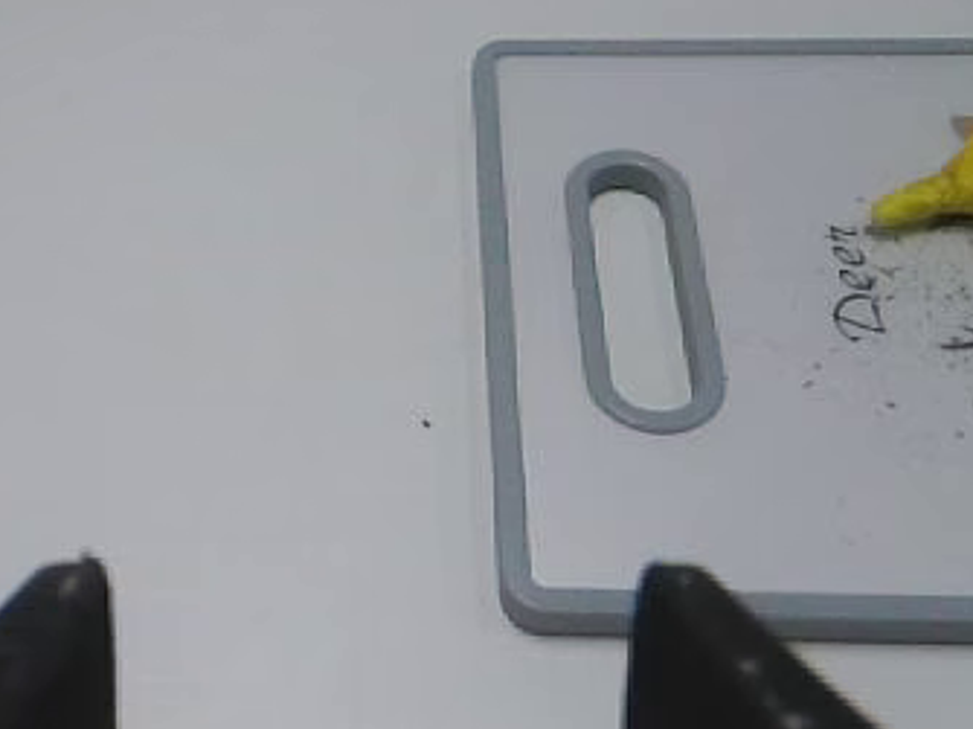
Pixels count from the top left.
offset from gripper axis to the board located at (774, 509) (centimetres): right: 11.2 and down: 11.8
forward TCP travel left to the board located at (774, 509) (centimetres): 24.1
